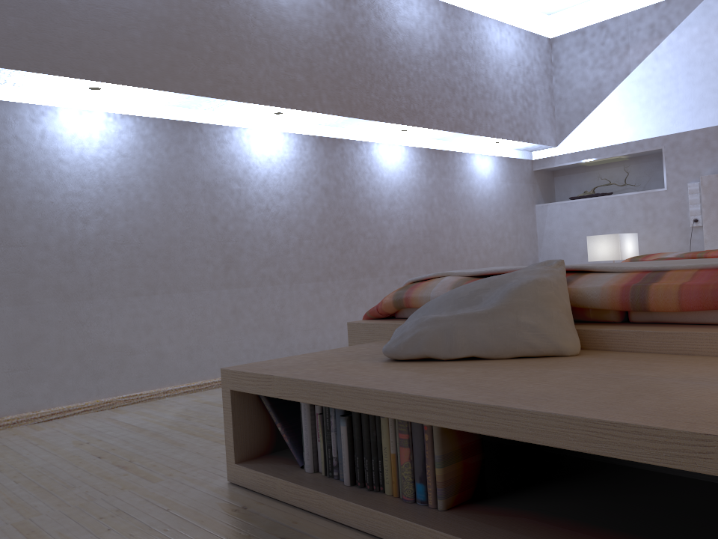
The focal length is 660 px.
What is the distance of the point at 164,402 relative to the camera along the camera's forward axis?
117 inches

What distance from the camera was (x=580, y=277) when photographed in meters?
1.88

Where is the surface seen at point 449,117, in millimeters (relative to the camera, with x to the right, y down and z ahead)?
(580, -970, 4222)

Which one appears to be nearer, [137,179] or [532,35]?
[137,179]

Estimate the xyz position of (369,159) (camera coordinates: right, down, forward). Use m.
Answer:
(0.06, -0.67, 4.04)

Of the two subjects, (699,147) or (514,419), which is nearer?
(514,419)

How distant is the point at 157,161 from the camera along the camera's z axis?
3.12 m

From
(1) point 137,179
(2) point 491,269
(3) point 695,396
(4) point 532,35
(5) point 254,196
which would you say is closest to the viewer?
(3) point 695,396

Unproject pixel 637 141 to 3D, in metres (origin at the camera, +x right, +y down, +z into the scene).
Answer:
(1.94, -0.89, 4.61)

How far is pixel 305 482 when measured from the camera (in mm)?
1556

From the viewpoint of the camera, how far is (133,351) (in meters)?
3.00

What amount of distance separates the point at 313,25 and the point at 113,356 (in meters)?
1.95

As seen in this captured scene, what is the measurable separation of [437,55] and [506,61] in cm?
75

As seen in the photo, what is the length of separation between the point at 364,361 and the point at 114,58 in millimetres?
1847

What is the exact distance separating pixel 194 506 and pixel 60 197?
5.67 feet

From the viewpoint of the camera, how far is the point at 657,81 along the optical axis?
14.7 feet

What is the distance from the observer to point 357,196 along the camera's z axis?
3958 millimetres

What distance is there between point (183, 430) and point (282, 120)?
1845 millimetres

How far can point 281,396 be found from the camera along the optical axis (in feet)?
5.16

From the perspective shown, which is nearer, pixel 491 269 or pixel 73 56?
pixel 491 269

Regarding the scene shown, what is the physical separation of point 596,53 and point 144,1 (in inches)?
130

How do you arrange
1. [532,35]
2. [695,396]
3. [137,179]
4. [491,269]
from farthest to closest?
[532,35]
[137,179]
[491,269]
[695,396]

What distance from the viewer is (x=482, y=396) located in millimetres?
1194
